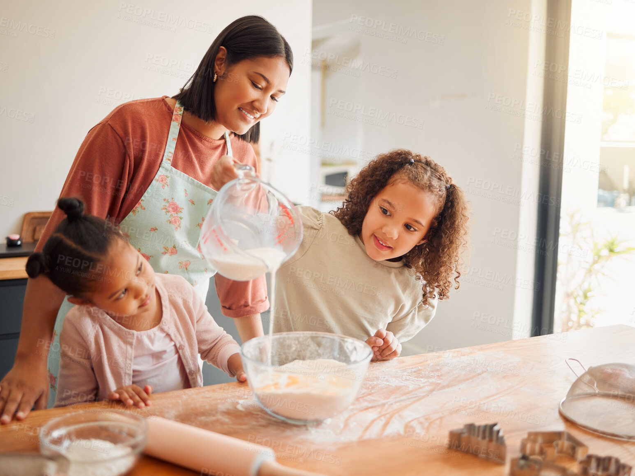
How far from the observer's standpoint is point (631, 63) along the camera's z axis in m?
2.44

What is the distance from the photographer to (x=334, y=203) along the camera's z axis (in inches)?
183

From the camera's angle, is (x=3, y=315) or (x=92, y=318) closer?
(x=92, y=318)

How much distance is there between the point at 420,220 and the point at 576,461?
0.73 metres

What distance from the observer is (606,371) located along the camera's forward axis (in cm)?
106

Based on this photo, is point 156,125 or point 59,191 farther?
point 59,191

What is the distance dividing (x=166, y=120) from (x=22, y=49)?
5.20 ft

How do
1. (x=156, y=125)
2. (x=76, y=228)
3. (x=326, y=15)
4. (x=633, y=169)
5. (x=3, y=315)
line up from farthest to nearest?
(x=326, y=15)
(x=633, y=169)
(x=3, y=315)
(x=156, y=125)
(x=76, y=228)

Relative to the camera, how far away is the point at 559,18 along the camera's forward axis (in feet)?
8.50

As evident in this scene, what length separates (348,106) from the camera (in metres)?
4.84

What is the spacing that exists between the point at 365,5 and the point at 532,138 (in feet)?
5.70

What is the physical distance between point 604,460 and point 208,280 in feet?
3.46

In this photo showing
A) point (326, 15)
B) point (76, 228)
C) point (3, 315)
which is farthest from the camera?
point (326, 15)

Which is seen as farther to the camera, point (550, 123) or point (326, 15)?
point (326, 15)

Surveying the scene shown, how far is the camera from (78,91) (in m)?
2.54

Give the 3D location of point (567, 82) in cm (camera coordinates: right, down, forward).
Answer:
(121, -76, 258)

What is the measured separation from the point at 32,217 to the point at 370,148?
2.29 meters

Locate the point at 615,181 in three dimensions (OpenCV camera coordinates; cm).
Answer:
(143, -27, 256)

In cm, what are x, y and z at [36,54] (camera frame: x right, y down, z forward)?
(-131, -85, 243)

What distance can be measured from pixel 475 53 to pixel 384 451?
261cm

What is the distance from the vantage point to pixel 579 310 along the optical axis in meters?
2.68

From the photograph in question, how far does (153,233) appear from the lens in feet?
4.21

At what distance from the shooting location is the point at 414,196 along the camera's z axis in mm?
1459
